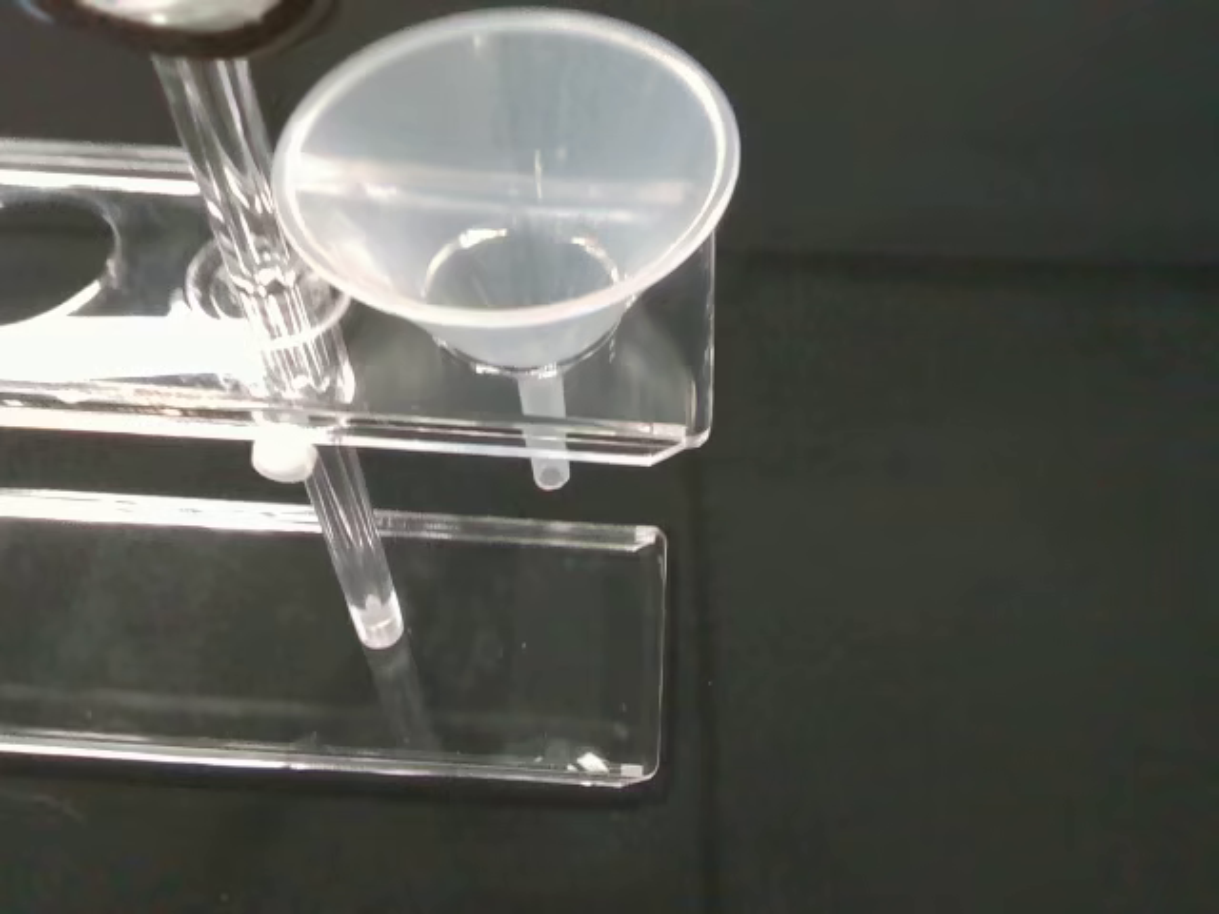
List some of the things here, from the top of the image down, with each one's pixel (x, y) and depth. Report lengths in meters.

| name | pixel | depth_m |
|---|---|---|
| clear glass tube | [216, 113] | 0.218 |
| translucent plastic funnel | [505, 185] | 0.262 |

